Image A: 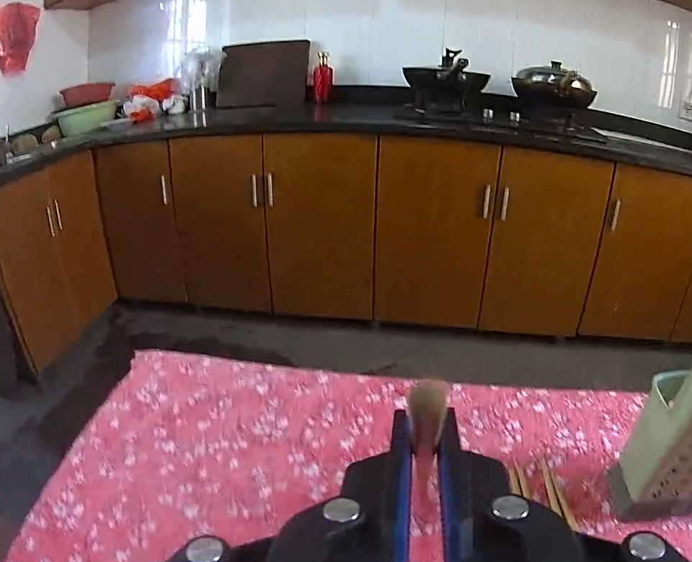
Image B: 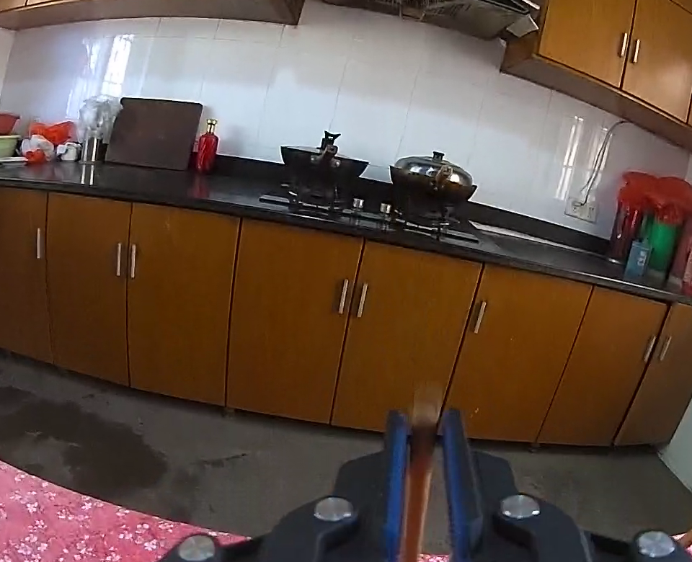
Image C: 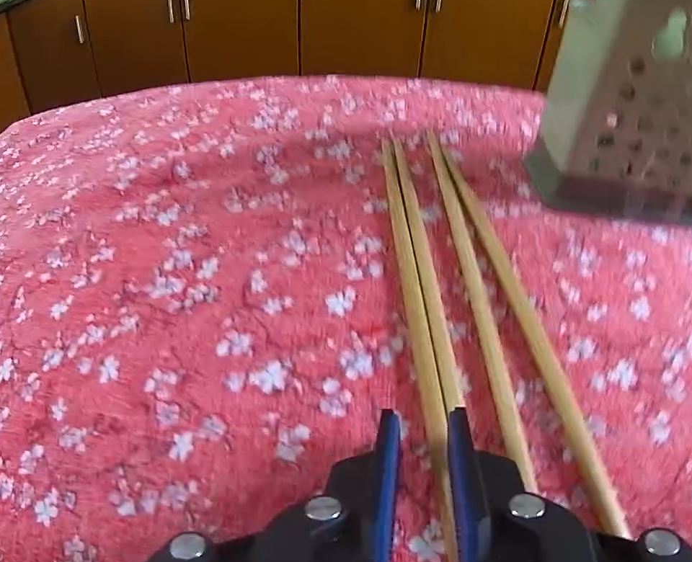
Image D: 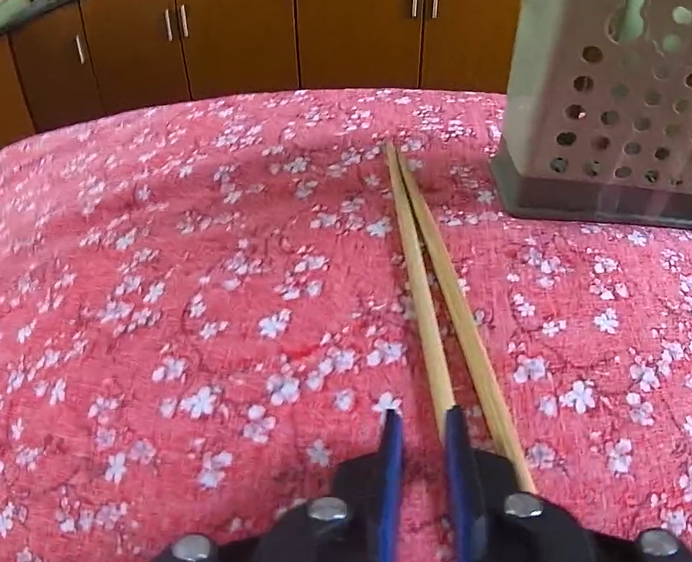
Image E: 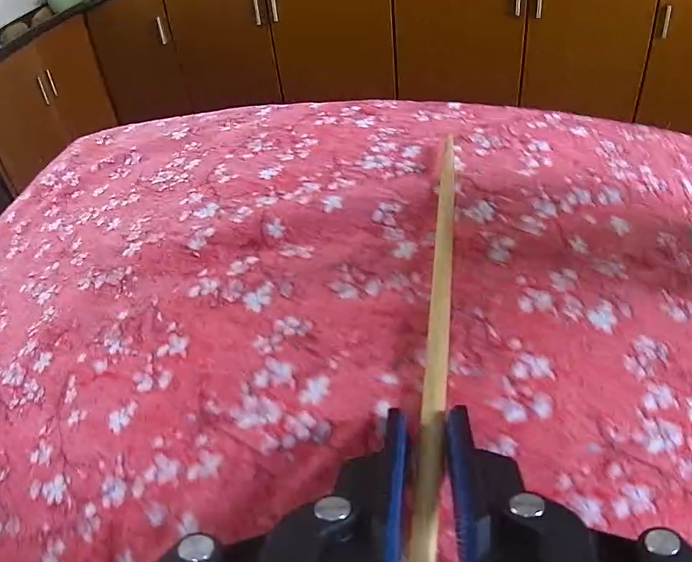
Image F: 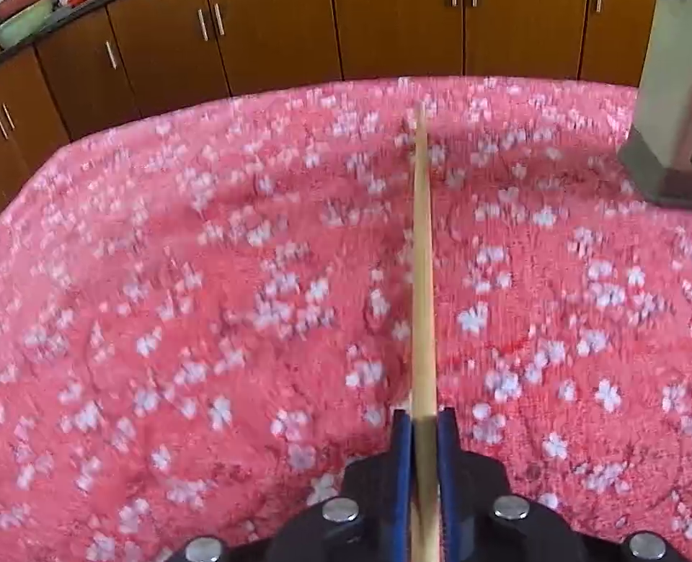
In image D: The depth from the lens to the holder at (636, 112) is 0.15 m.
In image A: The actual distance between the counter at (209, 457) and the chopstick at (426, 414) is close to 0.27 m.
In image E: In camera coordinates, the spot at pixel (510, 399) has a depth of 0.13 m.
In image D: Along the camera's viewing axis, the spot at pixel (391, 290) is 0.17 m out.
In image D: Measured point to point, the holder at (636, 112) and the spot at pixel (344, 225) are 0.14 m apart.
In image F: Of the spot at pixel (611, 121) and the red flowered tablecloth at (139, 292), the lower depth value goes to the red flowered tablecloth at (139, 292).
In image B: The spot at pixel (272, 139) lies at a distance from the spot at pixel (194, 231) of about 0.65 m.
